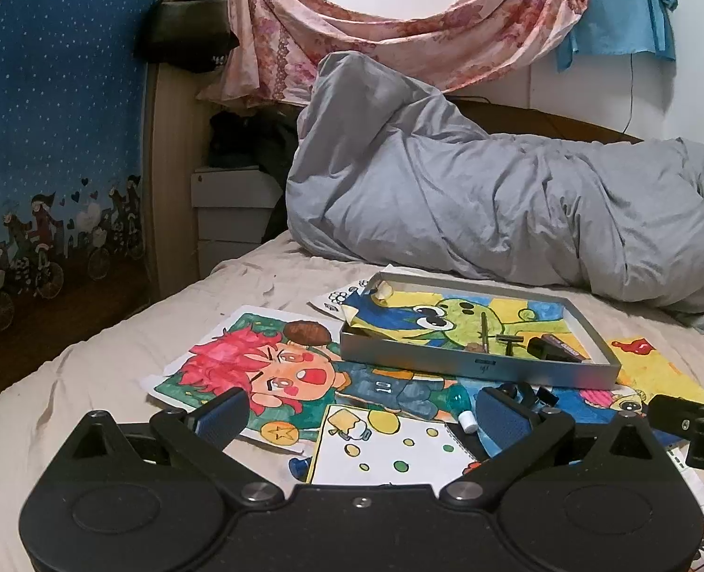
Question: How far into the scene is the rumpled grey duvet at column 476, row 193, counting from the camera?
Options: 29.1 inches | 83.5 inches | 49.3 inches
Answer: 29.1 inches

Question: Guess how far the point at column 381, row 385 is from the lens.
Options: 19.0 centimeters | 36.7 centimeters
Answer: 36.7 centimeters

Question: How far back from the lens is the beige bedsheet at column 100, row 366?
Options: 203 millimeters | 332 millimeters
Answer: 332 millimeters

